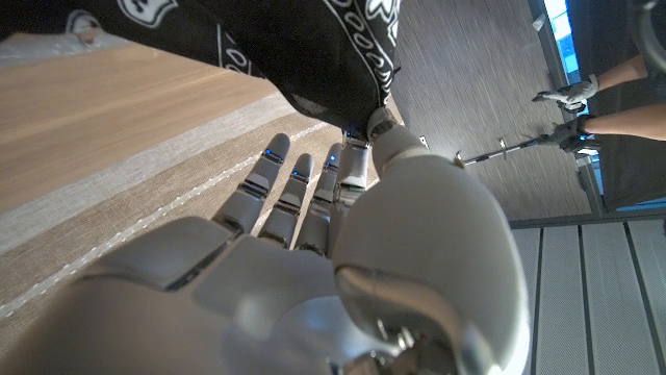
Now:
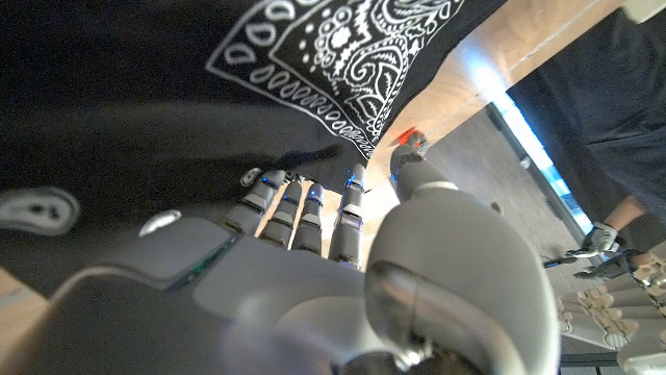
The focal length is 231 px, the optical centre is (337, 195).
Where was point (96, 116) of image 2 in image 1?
out of view
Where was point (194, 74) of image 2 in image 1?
out of view
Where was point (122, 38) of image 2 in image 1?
out of view
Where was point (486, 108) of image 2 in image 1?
out of view
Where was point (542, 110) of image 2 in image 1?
out of view
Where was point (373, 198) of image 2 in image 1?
hidden
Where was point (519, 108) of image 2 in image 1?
out of view
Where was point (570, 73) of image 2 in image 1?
out of view
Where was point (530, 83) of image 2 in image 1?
out of view
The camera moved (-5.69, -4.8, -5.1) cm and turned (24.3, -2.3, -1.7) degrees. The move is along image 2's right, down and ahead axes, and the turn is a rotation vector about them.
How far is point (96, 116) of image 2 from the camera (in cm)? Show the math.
Match in image 1: out of view, so can't triangulate
Estimated depth ≈ 7.4 cm
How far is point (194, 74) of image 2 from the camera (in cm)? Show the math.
Match in image 1: out of view, so can't triangulate
Estimated depth ≈ 8.0 cm
